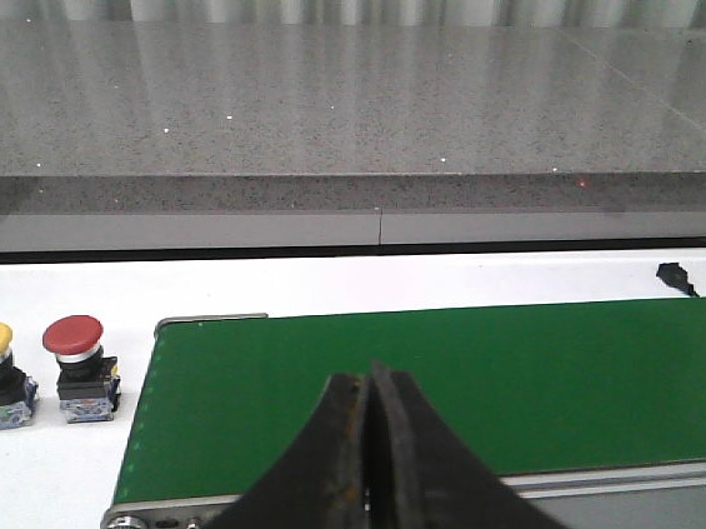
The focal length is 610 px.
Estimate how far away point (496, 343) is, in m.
0.432
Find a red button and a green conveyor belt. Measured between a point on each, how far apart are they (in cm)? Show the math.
Red button: at (74, 334), depth ≈ 42.4 cm
Green conveyor belt: at (632, 382), depth ≈ 40.3 cm
Difference in the image plane ≈ 37.6 cm
Depth difference = 42.4 - 40.3 = 2.1 cm
Straight-line distance = √(difference in the image plane² + depth difference²) = √(37.6² + 2.1²) = 37.7 cm
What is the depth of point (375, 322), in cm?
44.9
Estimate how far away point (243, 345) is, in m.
0.426
